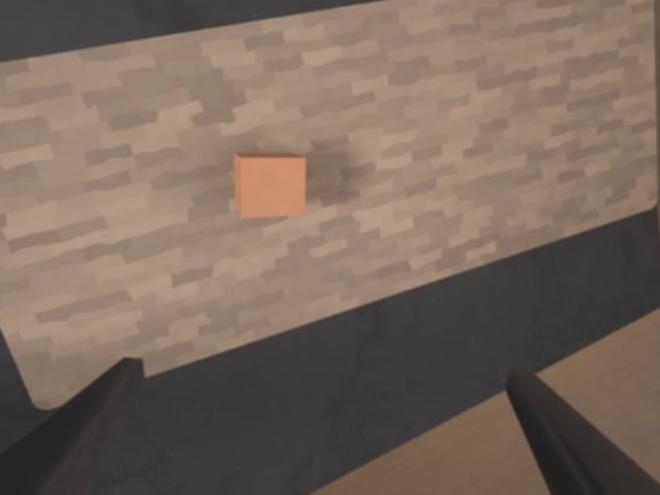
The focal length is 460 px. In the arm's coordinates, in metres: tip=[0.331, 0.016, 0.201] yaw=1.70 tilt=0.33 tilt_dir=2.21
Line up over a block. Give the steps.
Block: pixel (270, 184)
Where the gripper would land: (244, 216)
Offset right in the picture: about 0.012 m
Offset up in the picture: about 0.032 m
Picture right, in the arm's axes = (cos(yaw), sin(yaw)) = (cos(1.70), sin(1.70)) = (-0.129, 0.992)
Picture up, in the arm's axes = (-sin(yaw), cos(yaw)) = (-0.992, -0.129)
Move = offset right * picture right + offset up * picture up = 0.012 * (-0.129, 0.992) + 0.032 * (-0.992, -0.129) = (-0.033, 0.008) m
New position = tip + move = (0.331, 0.016) + (-0.033, 0.008) = (0.298, 0.024) m
Length of the move = sqrt((-0.033)^2 + 0.008^2) = 0.034 m
Lined up before moving (within 0.02 m)? 0.034 >= 0.02, so no
